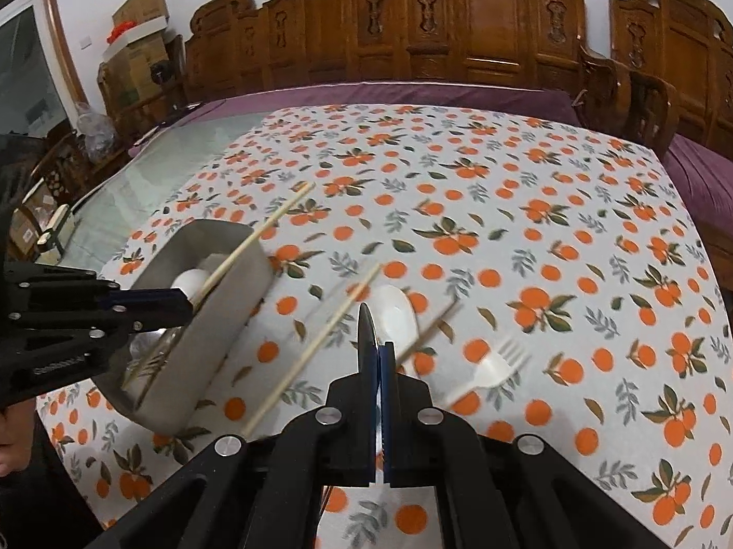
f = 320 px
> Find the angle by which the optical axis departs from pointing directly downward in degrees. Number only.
42
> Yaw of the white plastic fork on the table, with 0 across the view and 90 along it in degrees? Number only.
35
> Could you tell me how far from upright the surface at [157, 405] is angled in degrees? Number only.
2
